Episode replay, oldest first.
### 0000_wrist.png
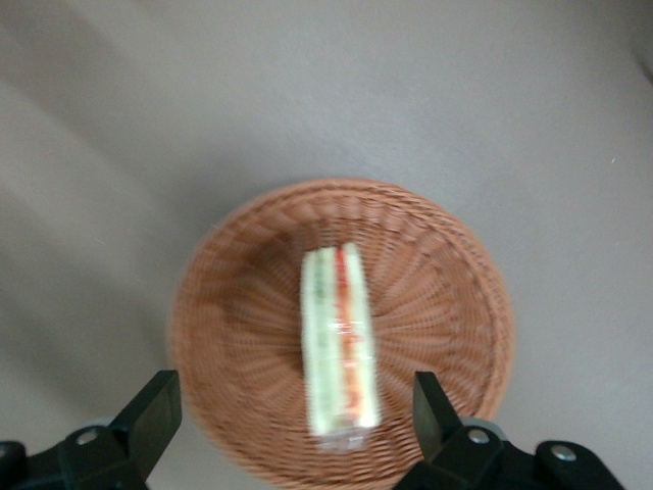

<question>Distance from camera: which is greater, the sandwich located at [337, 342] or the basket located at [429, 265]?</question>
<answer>the basket</answer>
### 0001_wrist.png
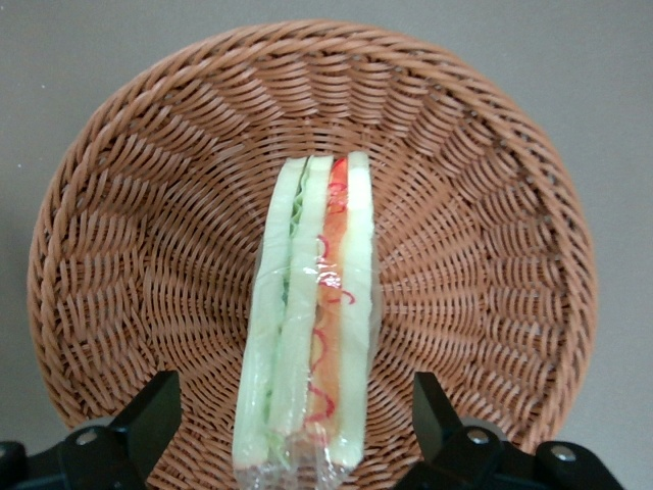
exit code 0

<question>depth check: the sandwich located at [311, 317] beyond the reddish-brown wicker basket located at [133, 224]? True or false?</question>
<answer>false</answer>
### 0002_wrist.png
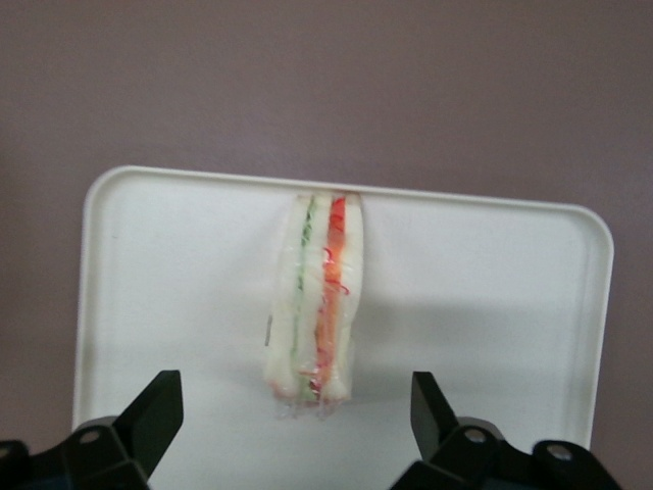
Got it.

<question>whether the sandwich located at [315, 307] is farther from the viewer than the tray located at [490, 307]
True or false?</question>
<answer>false</answer>
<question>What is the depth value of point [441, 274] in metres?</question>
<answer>about 0.293 metres</answer>
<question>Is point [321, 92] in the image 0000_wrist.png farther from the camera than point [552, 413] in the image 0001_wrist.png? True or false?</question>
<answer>true</answer>
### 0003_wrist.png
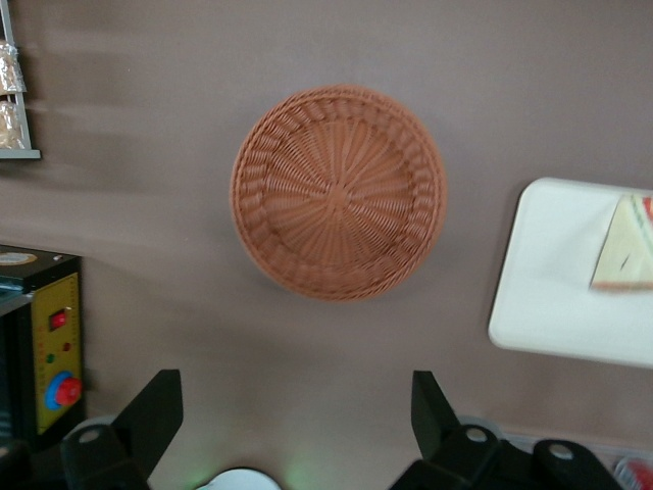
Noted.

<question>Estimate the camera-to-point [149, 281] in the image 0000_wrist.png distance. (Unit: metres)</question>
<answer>about 0.382 metres</answer>
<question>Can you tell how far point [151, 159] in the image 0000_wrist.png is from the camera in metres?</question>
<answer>about 0.360 metres</answer>
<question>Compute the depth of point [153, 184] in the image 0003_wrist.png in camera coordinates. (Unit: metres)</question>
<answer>about 0.599 metres</answer>
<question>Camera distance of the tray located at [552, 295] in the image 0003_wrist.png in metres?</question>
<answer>about 0.611 metres</answer>
